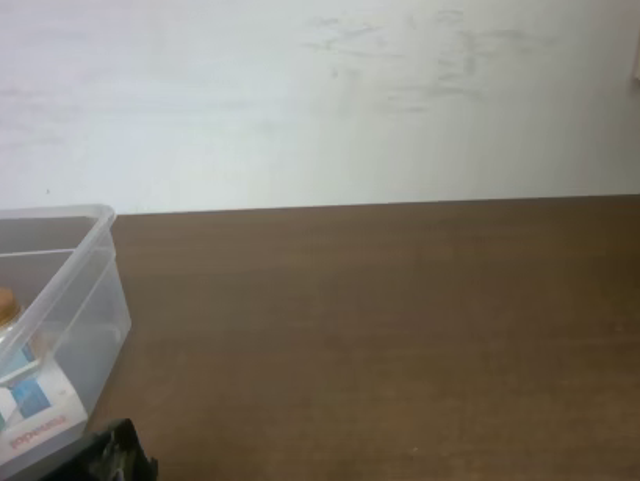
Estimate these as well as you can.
> left or right of the jaws: the container @ x=38, y=253
Answer in JSON.
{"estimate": "left"}
> How deep is the container @ x=38, y=253 relative to the fingertips, in the gripper's pointing direction, in centimetres? Round it. Answer in JSON.
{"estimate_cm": 28}
